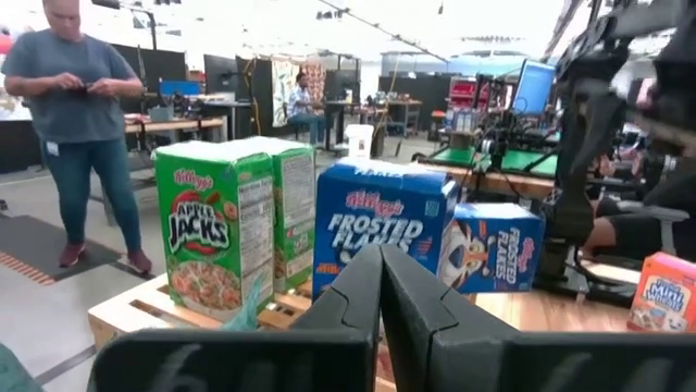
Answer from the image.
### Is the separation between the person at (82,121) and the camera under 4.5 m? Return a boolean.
true

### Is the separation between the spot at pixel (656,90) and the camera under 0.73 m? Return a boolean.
true

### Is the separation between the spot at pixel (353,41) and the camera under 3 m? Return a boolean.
false

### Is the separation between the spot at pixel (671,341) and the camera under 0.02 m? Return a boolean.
false

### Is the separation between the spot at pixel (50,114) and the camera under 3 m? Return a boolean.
true

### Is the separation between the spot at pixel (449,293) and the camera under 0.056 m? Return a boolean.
false

